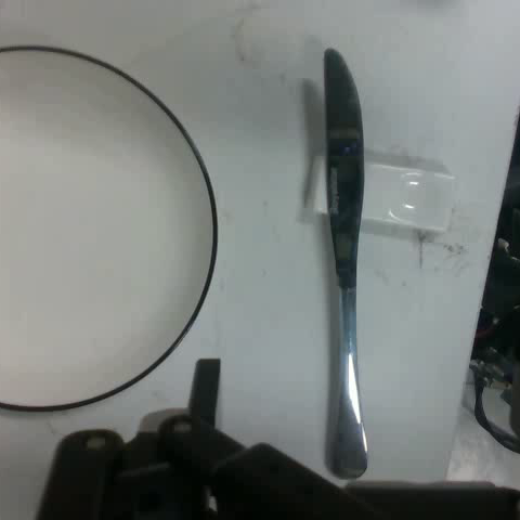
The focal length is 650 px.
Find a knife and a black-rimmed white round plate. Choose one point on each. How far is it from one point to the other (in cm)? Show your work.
Knife: at (342, 105), depth ≈ 33.4 cm
Black-rimmed white round plate: at (61, 213), depth ≈ 35.8 cm
Difference in the image plane ≈ 15.9 cm
Depth difference = 35.8 - 33.4 = 2.4 cm
Total distance = sqrt(difference in the image plane^2 + depth difference^2) = sqrt(15.9^2 + 2.4^2) = 16.1 cm
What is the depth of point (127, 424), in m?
0.368
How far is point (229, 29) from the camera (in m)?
0.356
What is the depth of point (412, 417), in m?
0.372
